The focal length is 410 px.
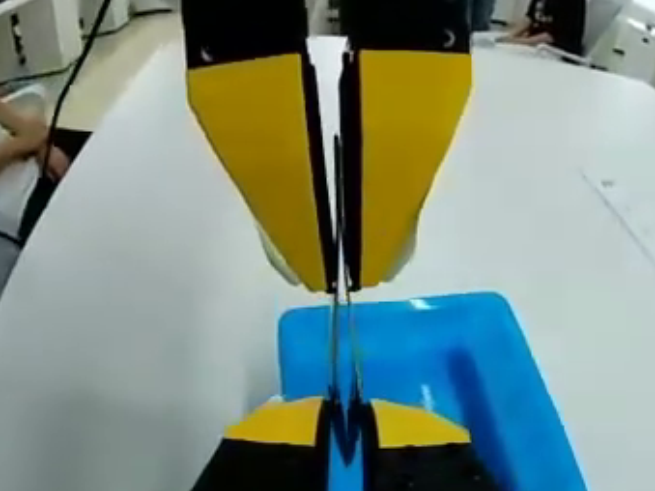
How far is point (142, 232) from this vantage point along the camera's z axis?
0.305 meters

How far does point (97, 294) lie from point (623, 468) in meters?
0.367

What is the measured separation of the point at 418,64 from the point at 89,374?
0.247 m

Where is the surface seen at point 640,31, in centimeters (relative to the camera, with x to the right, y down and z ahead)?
(238.9, -160.3, 212.2)

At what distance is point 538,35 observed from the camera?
1.665 m

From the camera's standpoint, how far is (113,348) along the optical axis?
0.750 ft

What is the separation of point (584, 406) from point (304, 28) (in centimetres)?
26.3

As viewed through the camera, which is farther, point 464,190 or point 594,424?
point 464,190

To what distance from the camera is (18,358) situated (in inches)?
8.29

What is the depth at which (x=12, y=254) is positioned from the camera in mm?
273

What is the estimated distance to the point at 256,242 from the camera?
306 mm

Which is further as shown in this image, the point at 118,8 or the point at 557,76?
the point at 118,8

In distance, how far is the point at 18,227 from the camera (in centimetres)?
64.1

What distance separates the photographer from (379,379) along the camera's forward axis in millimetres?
225

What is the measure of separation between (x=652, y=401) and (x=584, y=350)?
2.71 inches

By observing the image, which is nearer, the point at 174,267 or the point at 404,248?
the point at 404,248

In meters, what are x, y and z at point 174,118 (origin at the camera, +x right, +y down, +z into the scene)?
(-0.183, -0.147, 0.446)
